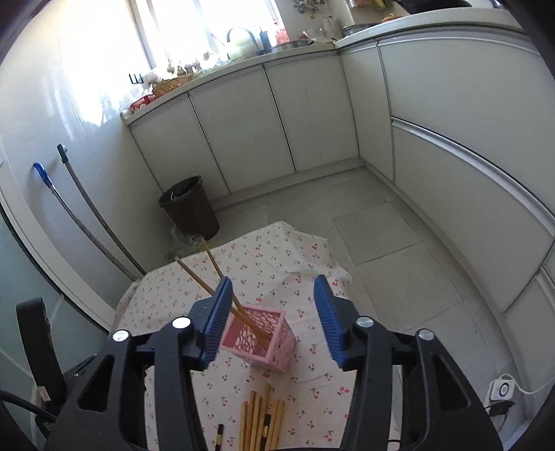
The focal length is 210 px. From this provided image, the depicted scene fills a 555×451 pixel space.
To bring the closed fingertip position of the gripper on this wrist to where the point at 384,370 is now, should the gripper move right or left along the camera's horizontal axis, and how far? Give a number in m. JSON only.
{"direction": "right", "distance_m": 0.036}

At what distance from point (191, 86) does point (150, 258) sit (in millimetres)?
876

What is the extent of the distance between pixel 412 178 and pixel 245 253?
2.241 ft

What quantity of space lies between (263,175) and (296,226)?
1.313 feet

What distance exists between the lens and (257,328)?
0.942 ft

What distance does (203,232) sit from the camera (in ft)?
3.484

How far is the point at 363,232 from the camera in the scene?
2.714ft

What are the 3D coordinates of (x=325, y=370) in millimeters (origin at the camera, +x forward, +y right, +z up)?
(271, 80, -218)

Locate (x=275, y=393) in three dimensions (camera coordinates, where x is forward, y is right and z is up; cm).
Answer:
(26.1, 0.3, -25.6)

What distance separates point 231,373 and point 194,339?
12.32 inches

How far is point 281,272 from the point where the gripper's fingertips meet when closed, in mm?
319

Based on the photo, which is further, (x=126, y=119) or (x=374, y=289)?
(x=126, y=119)

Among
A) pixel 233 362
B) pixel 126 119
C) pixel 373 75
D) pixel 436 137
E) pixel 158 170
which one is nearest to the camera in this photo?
pixel 233 362

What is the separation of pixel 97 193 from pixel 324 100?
3.807 feet

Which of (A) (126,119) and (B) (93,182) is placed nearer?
(B) (93,182)

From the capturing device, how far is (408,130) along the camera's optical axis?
0.595 meters

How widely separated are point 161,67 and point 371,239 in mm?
1842

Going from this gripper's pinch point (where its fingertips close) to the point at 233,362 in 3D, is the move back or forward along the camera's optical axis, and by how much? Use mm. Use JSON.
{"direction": "forward", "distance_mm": 193}

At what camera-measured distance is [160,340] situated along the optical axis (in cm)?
6.6

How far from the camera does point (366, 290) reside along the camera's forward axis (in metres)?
0.630

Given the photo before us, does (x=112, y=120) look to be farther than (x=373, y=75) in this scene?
Yes

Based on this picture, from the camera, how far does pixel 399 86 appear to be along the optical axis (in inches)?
20.33

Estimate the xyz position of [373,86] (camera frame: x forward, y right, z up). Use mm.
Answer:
(672, 415, 595)

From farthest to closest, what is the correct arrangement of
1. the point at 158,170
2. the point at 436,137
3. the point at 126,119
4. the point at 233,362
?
the point at 158,170
the point at 126,119
the point at 436,137
the point at 233,362

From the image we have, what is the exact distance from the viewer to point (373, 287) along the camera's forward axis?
628mm

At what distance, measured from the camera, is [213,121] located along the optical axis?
3.194 ft

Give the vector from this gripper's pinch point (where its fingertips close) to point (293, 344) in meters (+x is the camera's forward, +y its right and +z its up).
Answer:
(0.184, 0.031, -0.152)
